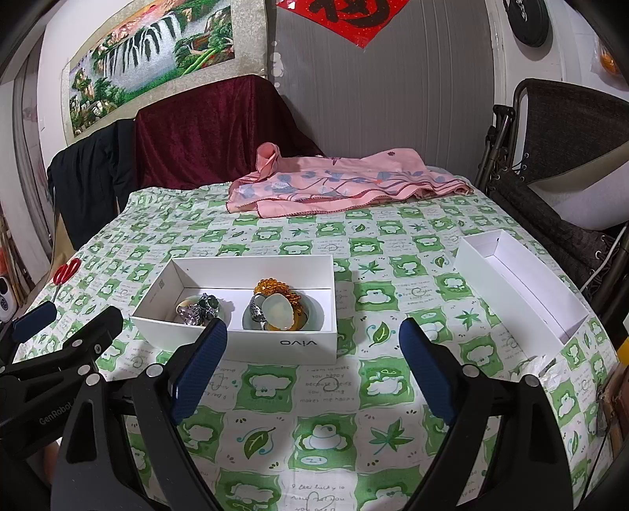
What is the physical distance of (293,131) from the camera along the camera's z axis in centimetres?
66.3

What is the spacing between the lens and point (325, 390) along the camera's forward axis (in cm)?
16.2

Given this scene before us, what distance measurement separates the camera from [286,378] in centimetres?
17.4

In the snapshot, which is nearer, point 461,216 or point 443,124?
point 461,216

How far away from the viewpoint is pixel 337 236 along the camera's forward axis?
34.1 cm

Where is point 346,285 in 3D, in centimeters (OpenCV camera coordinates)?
(3.7, 2.9, 25.8)

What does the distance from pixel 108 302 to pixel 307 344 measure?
29.1 cm

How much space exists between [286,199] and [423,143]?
55.5 centimetres

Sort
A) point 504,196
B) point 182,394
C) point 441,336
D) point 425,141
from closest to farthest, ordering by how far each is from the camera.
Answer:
point 182,394, point 441,336, point 504,196, point 425,141

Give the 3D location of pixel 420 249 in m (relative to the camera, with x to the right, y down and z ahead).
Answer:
(0.146, -0.012, 0.305)

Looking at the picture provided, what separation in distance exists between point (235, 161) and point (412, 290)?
0.513 meters

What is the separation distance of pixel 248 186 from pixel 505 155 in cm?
74.3

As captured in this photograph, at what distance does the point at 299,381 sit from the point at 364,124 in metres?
0.734

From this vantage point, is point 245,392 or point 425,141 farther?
point 425,141

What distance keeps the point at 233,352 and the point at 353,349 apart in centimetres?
9.9

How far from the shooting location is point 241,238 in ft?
1.163

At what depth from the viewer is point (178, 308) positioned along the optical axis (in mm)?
215

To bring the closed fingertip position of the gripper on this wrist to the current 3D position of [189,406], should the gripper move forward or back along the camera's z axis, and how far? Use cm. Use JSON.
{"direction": "back", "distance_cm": 6.6}

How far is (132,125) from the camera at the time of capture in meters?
0.620

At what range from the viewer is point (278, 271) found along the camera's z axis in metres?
0.242

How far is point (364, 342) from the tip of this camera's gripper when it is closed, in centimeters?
8.8

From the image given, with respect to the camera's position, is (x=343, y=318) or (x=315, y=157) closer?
(x=343, y=318)

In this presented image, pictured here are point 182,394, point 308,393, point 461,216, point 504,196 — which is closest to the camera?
point 182,394

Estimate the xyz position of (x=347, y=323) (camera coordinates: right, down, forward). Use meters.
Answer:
(0.032, 0.060, 0.215)

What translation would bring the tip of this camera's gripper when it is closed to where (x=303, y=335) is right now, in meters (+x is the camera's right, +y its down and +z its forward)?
(-0.007, 0.017, 0.031)

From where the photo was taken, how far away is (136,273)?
0.962ft

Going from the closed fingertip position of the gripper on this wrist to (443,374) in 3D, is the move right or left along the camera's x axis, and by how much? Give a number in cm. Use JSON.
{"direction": "right", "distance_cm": 4.3}
